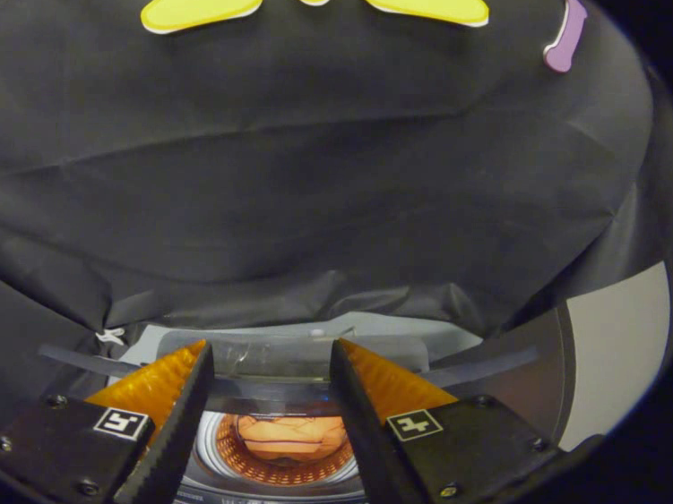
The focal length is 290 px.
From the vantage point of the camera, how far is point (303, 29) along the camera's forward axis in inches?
7.73

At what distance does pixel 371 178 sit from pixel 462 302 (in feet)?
2.784

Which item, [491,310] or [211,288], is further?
[491,310]

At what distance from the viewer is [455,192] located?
52.6cm

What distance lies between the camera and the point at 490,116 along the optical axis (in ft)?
1.133

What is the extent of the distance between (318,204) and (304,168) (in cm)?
10.4

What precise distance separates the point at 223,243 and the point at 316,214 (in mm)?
214

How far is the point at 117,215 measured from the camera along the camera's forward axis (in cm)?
40.3

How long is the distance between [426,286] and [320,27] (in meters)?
1.002

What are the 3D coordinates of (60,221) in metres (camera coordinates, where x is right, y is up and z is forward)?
(-0.539, 0.060, 0.371)

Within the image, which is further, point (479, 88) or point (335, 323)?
point (335, 323)

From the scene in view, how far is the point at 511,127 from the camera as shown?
1.215 feet

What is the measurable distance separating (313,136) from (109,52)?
0.918 ft

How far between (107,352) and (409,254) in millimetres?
1211

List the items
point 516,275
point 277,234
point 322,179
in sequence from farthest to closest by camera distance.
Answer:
point 516,275, point 277,234, point 322,179

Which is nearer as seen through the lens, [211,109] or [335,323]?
[211,109]

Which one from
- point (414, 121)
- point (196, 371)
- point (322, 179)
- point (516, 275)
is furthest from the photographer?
point (516, 275)

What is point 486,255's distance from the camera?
0.849m

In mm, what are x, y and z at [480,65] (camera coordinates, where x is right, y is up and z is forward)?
(205, 259, 254)

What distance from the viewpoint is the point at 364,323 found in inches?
41.35

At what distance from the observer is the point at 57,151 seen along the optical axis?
0.774 ft

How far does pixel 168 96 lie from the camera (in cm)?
23.2

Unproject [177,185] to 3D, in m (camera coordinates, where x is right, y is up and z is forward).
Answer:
(-0.232, 0.113, 0.372)
